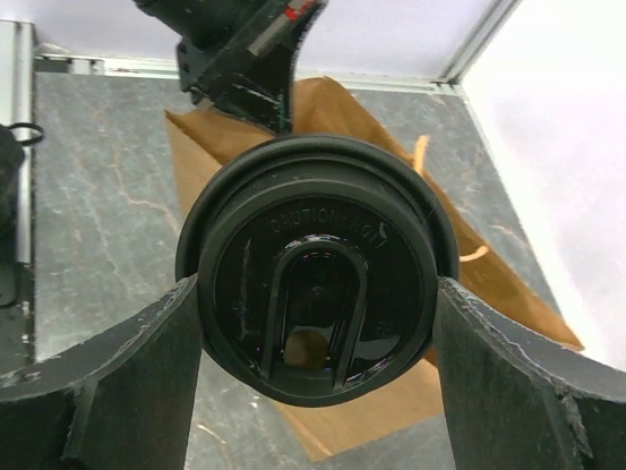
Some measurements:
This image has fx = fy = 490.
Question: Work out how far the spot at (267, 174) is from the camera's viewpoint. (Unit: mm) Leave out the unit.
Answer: 140

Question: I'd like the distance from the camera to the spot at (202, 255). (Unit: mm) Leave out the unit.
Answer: 139

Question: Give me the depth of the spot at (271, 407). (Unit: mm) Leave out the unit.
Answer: 541

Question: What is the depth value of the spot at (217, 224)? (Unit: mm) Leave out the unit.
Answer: 137

